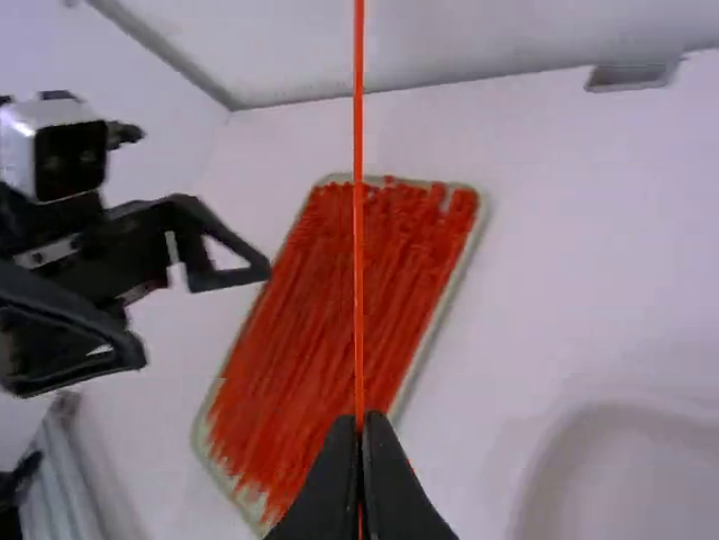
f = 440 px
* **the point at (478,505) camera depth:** 0.302 metres.
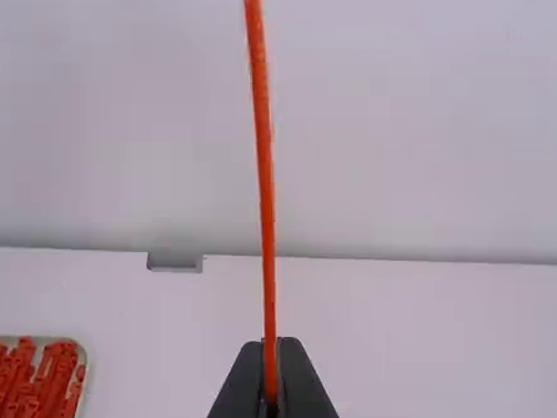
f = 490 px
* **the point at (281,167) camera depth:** 0.568 metres.
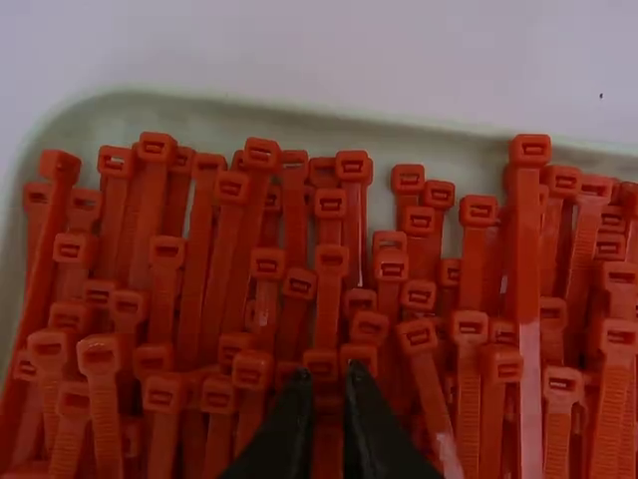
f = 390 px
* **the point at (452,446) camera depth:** 0.095 metres.
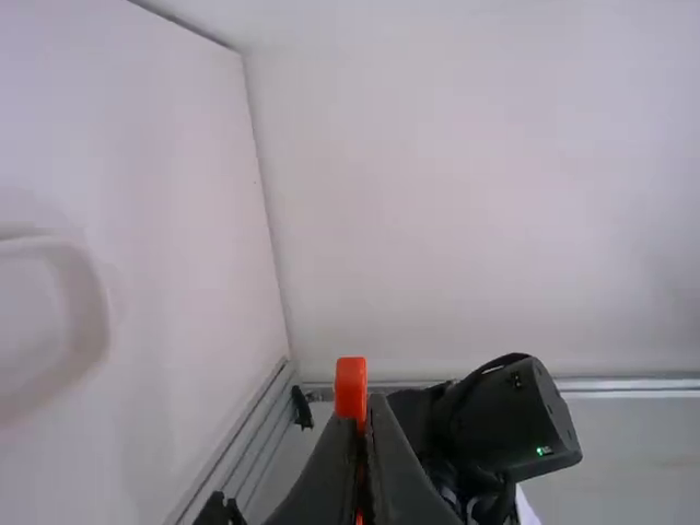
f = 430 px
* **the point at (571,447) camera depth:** 0.238 metres.
